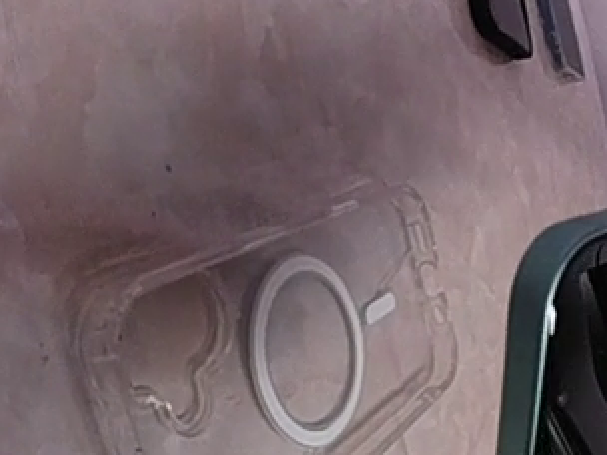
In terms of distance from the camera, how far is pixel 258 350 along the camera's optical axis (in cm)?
18.4

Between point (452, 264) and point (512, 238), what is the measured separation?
0.08 metres

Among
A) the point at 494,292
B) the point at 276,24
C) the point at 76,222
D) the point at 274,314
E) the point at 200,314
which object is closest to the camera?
the point at 76,222

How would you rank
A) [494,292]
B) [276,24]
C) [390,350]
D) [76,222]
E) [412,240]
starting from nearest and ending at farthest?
[76,222]
[276,24]
[390,350]
[412,240]
[494,292]

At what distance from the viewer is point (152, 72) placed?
0.17 metres

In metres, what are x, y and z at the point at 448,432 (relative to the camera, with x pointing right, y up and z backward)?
(0.056, -0.080, -0.264)

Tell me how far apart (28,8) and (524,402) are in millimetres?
127

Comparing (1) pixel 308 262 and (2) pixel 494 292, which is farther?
(2) pixel 494 292

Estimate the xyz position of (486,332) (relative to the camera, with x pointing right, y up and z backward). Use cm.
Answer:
(8.3, -4.7, -31.2)

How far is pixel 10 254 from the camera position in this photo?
0.13 m

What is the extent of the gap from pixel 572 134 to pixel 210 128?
40.6 centimetres

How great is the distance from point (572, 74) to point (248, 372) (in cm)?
45.4

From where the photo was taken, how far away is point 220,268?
17.8cm

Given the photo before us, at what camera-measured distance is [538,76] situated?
46.6 centimetres

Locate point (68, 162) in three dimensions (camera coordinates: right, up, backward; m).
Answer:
(-0.050, 0.014, -0.146)

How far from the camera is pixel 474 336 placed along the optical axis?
30.0 cm

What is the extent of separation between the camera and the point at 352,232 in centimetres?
23.1

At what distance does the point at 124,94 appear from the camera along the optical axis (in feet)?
0.53

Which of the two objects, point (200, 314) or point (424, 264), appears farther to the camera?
point (424, 264)

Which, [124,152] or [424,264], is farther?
[424,264]

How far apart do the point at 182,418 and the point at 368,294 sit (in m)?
0.09

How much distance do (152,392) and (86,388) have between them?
1.8 centimetres

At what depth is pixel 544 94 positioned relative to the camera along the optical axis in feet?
1.54
